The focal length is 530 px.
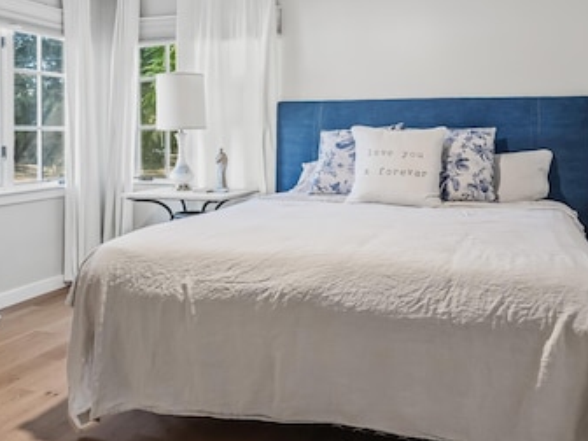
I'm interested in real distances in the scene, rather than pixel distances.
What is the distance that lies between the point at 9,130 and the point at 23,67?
46 centimetres

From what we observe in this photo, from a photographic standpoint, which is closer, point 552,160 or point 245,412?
point 245,412

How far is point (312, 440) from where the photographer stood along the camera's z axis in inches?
81.0

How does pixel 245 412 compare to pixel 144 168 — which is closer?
pixel 245 412

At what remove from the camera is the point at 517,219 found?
7.77 feet

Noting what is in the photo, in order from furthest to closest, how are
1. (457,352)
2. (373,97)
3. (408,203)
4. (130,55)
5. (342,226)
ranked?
1. (130,55)
2. (373,97)
3. (408,203)
4. (342,226)
5. (457,352)

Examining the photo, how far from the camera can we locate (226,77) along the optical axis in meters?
3.97

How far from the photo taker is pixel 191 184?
4060 mm

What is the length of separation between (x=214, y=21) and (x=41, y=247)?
6.68ft

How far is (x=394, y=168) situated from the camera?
293cm

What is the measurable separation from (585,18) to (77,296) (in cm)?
308

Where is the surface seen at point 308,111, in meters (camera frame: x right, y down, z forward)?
(0.12, -0.77, 3.72)

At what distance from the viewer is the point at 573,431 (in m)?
1.45

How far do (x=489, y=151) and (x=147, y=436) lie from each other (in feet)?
7.27

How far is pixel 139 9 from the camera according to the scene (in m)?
4.25

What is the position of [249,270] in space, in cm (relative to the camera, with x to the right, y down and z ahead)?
(-14, 16, 187)

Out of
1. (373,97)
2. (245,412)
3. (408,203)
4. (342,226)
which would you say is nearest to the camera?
(245,412)

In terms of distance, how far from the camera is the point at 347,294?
5.59 feet

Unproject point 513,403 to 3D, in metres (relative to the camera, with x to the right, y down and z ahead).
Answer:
(0.64, 0.53, 1.52)

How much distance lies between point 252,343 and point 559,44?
261cm

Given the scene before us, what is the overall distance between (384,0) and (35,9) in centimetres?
239

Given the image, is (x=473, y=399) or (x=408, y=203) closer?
(x=473, y=399)

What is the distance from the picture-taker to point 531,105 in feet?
10.2
